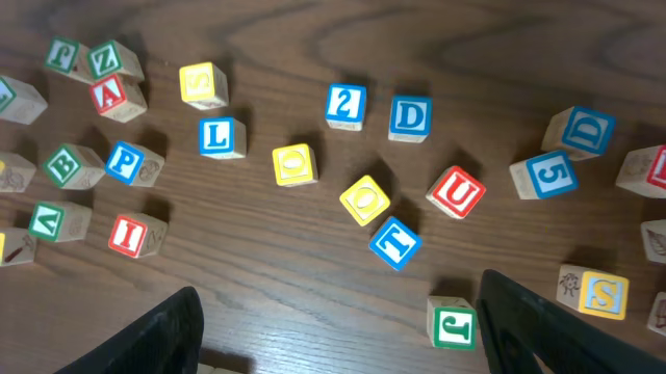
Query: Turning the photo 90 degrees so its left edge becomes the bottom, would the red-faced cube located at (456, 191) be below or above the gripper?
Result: above
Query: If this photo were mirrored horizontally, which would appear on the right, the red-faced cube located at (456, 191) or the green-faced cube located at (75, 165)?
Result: the green-faced cube
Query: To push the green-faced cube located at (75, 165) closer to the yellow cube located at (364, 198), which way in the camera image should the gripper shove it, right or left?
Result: right
